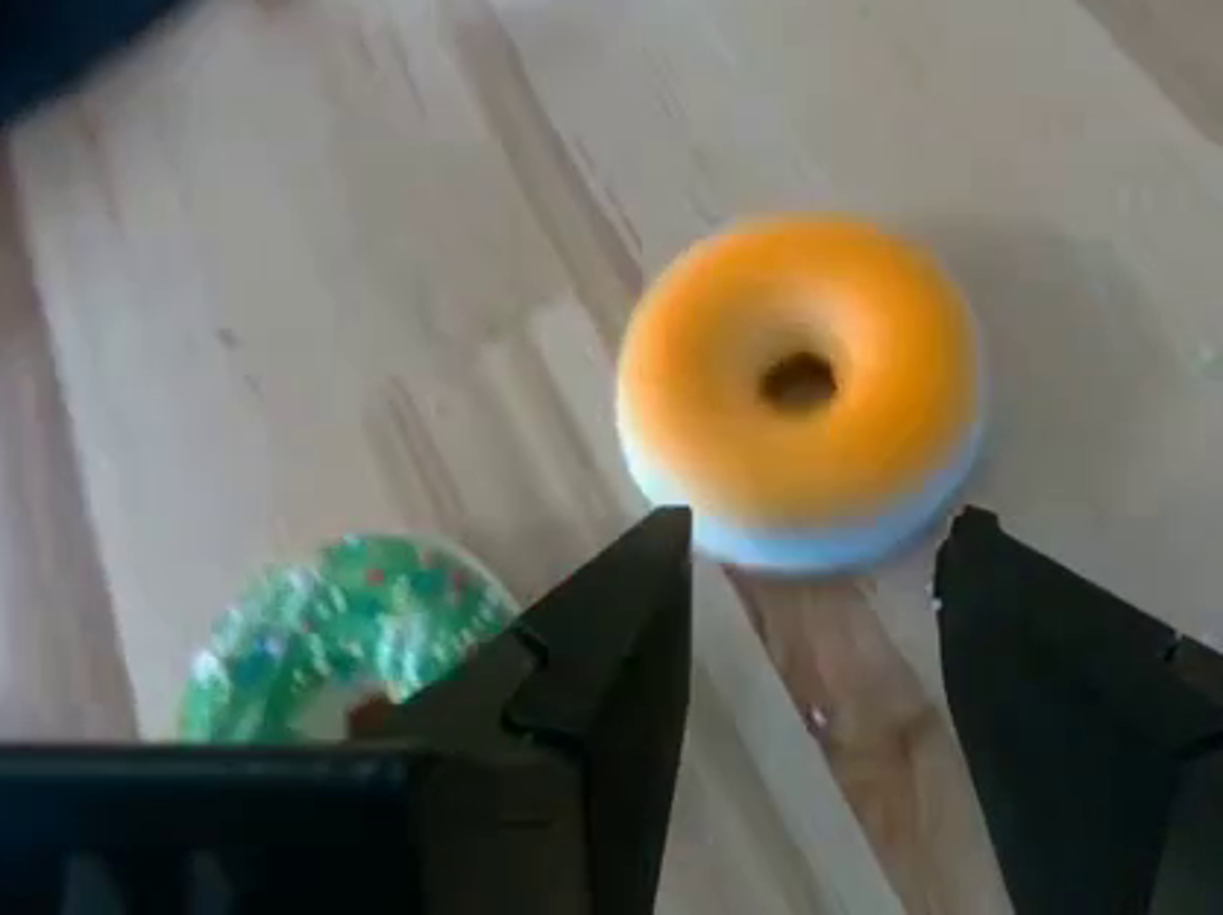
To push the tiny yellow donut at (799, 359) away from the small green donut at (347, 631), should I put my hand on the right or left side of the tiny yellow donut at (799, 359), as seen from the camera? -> left
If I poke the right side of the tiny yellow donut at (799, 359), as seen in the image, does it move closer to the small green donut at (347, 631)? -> yes
